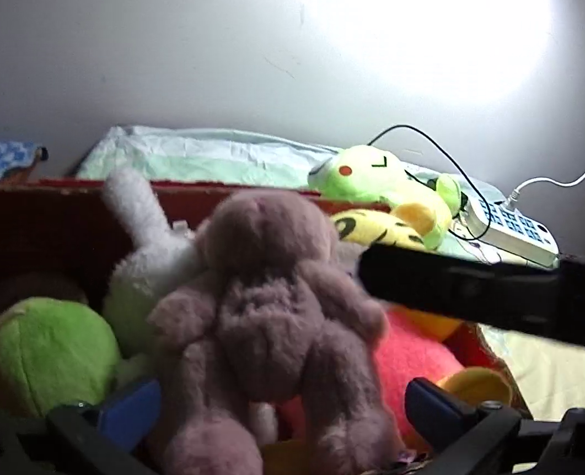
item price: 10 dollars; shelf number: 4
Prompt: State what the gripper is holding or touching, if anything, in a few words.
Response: Nothing clearly held

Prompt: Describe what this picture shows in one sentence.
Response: A robot gripper is positioned in front of a red box full of colourful plush toys, with another plush and a power strip behind it near a pale wall.

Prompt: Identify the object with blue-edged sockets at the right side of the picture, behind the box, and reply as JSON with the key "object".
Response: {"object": "white power strip"}

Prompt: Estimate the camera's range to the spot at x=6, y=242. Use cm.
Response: About 22.2cm

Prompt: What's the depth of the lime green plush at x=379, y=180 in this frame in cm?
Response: About 50.0cm

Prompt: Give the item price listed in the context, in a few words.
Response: 10 dollars

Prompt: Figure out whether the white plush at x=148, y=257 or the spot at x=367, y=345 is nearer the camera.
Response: The spot at x=367, y=345

